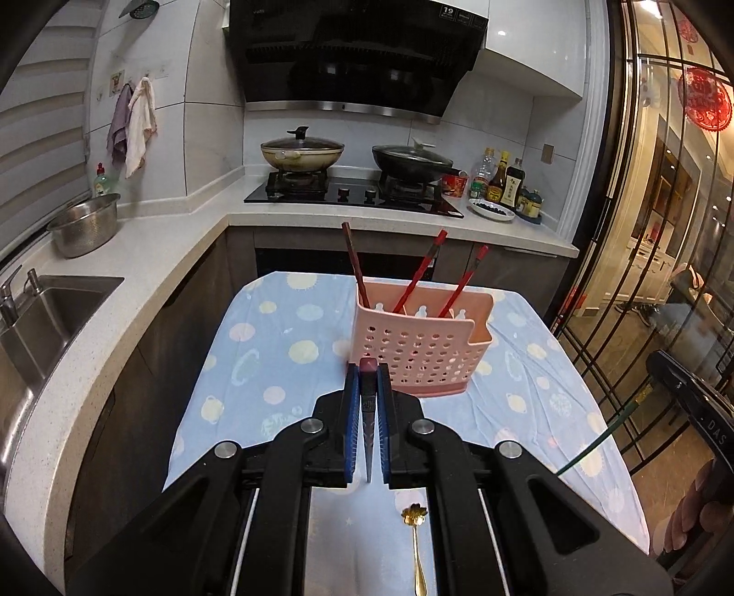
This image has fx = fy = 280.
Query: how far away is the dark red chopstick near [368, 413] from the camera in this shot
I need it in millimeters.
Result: 121 millimeters
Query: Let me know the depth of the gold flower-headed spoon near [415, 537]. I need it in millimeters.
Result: 219 millimeters
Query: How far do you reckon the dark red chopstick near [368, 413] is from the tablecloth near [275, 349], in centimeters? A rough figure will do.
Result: 34 centimeters
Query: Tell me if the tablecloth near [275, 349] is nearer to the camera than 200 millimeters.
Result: no
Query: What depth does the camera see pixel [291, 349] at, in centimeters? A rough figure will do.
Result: 43 centimeters
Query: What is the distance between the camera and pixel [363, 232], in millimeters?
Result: 842 millimeters
